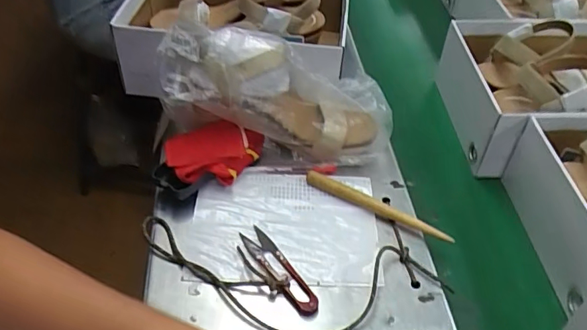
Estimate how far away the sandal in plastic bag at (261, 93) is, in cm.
60.2
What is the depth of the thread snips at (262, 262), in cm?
51.1
